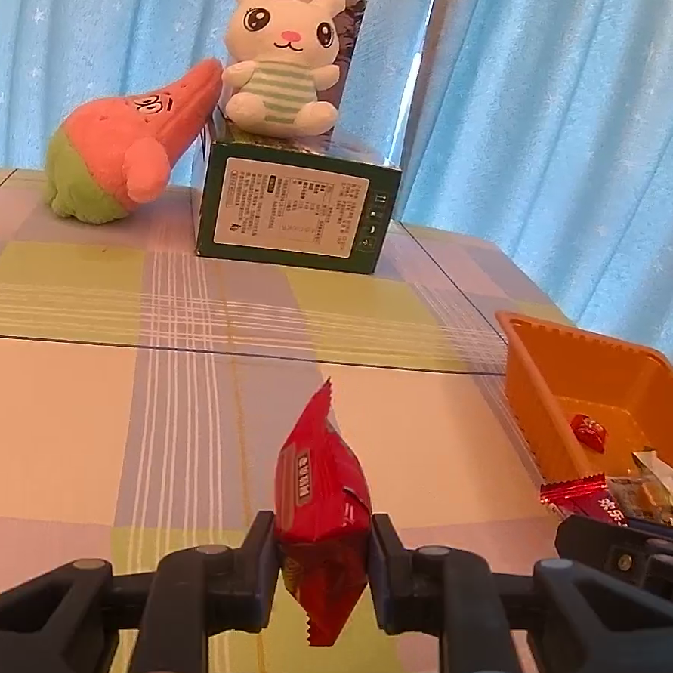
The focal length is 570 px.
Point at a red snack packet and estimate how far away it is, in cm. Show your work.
Pixel: (320, 508)
Endpoints: (275, 515), (371, 511)
Apparent size = √((371 - 275)² + (515 - 511)²) = 96 px
True size ≈ 2.3 cm
Distance from the camera = focal length × true size / apparent size = 570 × 2.3 / 96 = 13.7 cm
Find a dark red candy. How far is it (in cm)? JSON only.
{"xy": [587, 497], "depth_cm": 21.2}
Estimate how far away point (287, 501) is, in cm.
13.3
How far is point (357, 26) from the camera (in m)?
0.575
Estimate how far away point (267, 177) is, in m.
0.545
